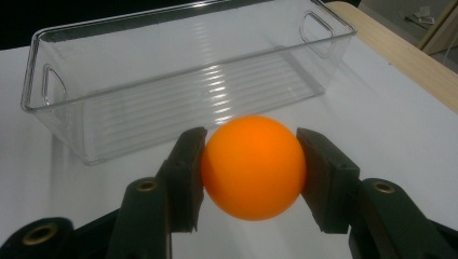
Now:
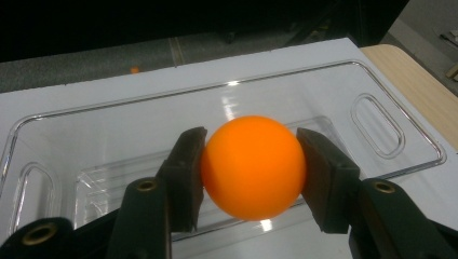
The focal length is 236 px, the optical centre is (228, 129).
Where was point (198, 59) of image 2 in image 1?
hidden
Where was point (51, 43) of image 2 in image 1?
hidden
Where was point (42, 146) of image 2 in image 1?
[56, 57]
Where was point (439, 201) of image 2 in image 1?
[373, 92]
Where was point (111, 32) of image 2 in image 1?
hidden
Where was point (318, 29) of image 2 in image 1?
hidden
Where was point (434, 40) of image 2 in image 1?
[400, 22]
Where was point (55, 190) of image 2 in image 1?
[68, 95]
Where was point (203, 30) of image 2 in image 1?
hidden
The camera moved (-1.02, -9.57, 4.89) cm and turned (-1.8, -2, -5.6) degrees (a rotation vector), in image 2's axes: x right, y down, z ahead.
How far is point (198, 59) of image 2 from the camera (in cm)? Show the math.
Same point in image 1: hidden, so can't triangulate
Depth by eye ≈ 125.2 cm
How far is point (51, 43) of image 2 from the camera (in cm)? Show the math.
Same point in image 1: hidden, so can't triangulate
Depth by eye ≈ 113.2 cm
